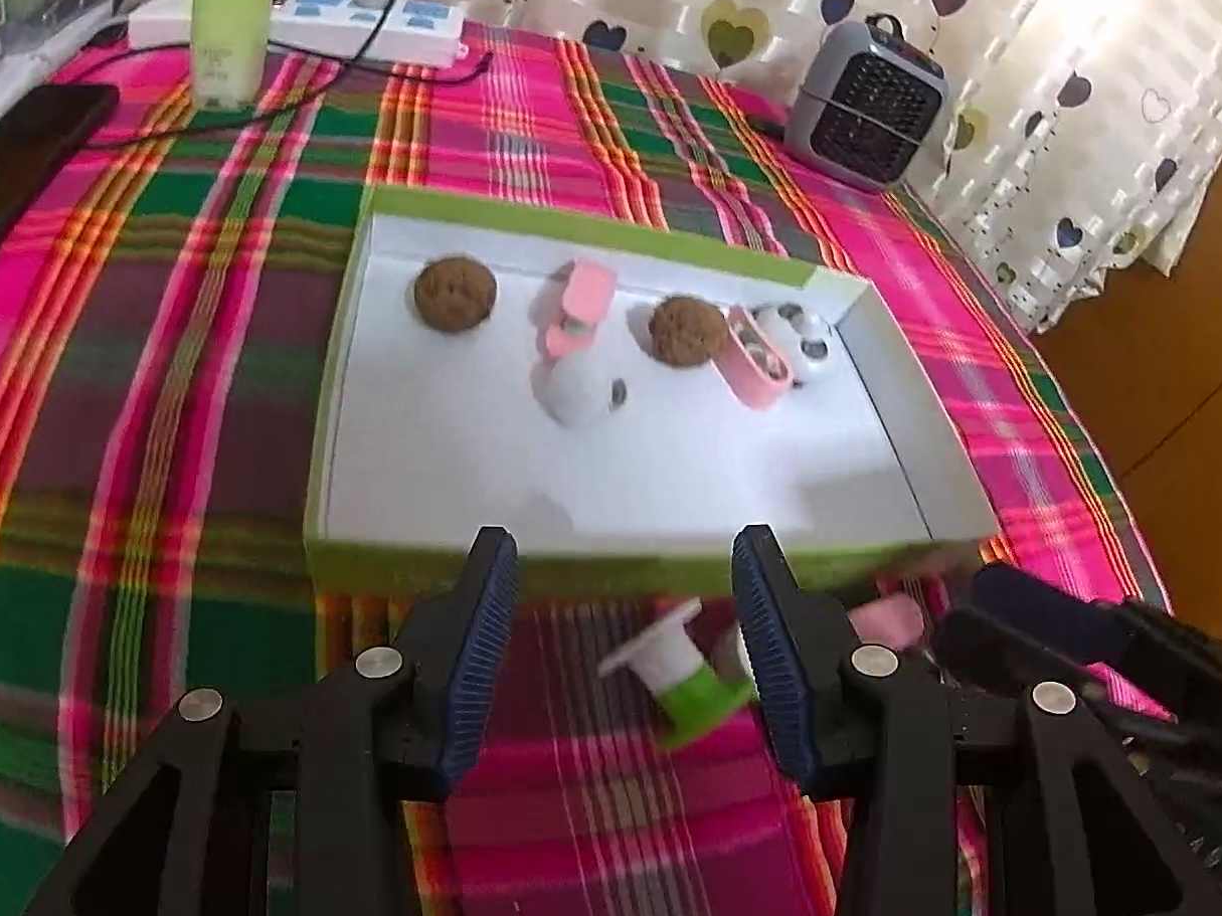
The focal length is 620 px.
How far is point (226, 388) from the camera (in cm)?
17.4
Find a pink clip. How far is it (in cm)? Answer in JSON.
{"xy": [592, 286], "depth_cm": 23.4}
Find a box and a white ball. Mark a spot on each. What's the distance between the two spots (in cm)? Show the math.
Box: at (435, 439), depth ≈ 19.3 cm
White ball: at (581, 389), depth ≈ 21.1 cm
Offset across the image ≈ 4.9 cm
Depth offset = 21.1 − 19.3 = 1.8 cm
Total distance = √(offset across the image² + depth offset²) = √(4.9² + 1.8²) = 5.2 cm
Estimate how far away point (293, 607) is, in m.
0.143
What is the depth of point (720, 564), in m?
0.166
